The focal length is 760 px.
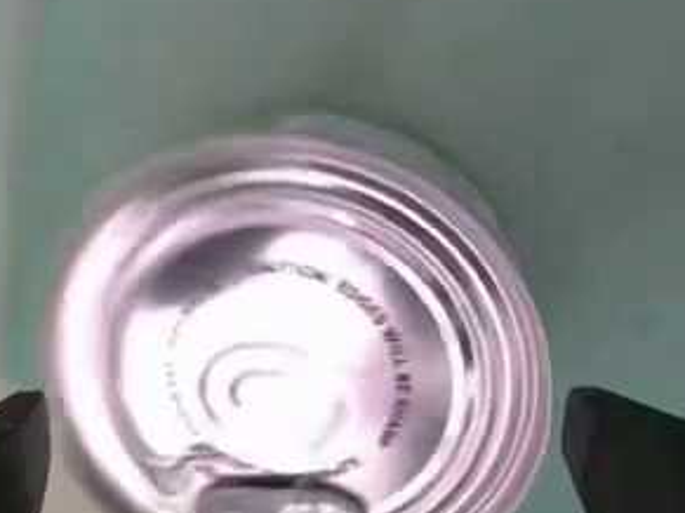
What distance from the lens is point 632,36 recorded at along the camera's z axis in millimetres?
132

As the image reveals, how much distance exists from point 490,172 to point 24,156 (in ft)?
0.298

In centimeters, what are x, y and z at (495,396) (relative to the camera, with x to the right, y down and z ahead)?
(2.4, 2.3, 12.7)

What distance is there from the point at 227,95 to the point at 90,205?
3.7 cm

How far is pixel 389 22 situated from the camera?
0.438 ft

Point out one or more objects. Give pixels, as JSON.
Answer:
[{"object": "silver can", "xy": [293, 356]}]

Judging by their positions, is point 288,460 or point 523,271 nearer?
point 288,460

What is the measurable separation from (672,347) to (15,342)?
13.7 cm

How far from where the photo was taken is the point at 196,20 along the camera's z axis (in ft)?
0.446

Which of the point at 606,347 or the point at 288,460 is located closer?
the point at 288,460

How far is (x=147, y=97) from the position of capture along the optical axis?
14.2cm

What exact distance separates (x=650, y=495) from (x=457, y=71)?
0.246 ft

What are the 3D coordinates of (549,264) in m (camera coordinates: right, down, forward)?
(0.038, 0.002, 0.147)

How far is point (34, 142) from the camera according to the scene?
0.147 meters

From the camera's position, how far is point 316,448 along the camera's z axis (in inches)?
5.03

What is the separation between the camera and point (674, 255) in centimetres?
14.5

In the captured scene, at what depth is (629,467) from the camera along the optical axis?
0.097 meters
